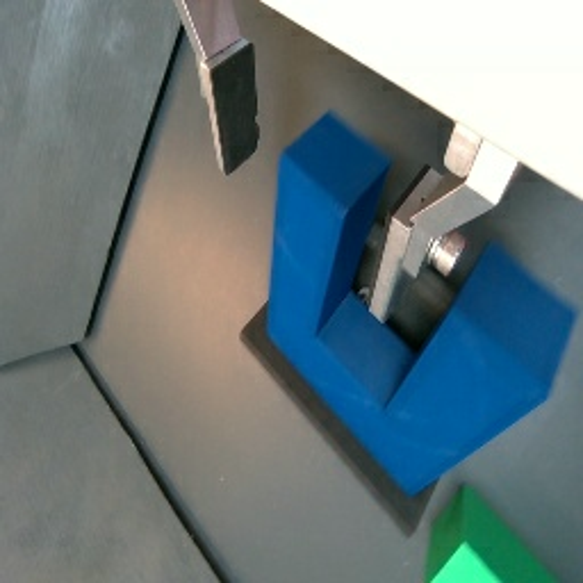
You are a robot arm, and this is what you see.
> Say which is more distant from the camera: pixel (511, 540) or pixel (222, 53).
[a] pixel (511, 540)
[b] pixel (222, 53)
a
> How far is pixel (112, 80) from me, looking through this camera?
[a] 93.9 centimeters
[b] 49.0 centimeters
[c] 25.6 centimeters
c
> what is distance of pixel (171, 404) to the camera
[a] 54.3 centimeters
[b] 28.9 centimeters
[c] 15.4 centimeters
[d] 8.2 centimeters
b
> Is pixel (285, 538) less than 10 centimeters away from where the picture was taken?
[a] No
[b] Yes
a
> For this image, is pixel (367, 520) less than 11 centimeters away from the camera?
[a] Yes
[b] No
b
